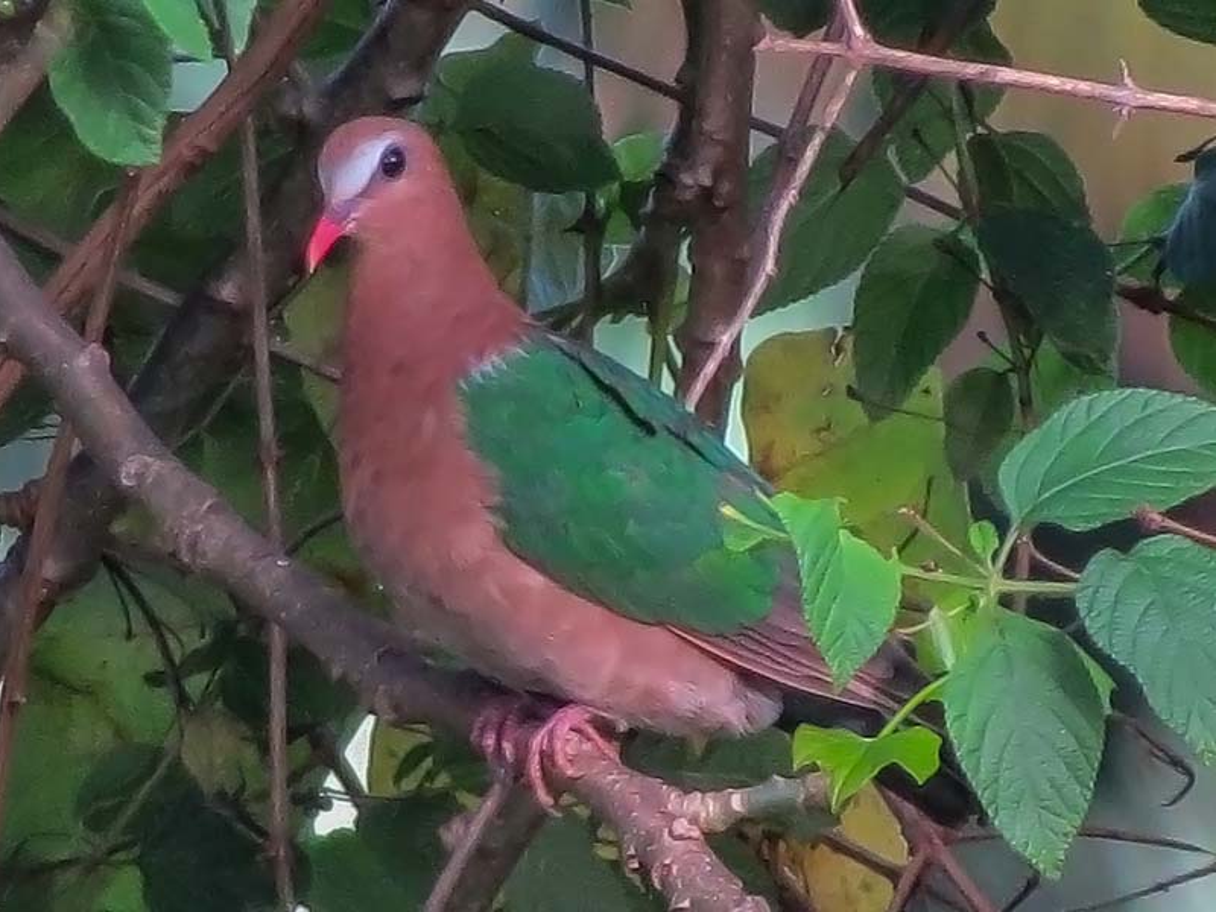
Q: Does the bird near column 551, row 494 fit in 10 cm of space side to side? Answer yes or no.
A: yes
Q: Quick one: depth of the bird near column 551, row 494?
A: 0.642 m
